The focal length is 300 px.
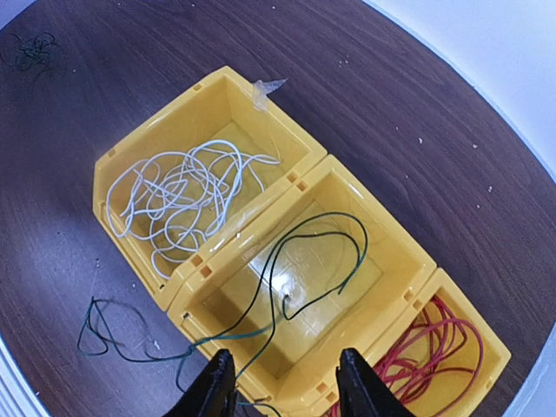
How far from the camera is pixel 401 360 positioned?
24.1cm

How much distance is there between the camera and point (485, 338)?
0.18 meters

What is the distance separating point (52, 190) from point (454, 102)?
1.715 feet

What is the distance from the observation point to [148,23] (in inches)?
13.71

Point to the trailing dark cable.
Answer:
(268,288)

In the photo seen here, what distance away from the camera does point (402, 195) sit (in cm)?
29.5

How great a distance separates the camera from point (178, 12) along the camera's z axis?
0.36m

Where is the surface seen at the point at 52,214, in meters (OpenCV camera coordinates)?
(-0.261, 0.008, 0.265)

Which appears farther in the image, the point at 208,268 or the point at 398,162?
the point at 398,162

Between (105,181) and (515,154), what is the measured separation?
49.6 cm

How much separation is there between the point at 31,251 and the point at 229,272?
24.9cm

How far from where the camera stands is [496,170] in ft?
1.03

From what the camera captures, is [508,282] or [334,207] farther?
[508,282]

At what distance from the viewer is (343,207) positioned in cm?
23.7

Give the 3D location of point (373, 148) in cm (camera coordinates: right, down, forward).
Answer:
(9.9, -6.3, 30.7)

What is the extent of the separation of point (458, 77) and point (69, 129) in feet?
1.77

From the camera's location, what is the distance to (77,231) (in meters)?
0.26

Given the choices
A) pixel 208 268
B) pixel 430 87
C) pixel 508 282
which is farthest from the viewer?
pixel 430 87
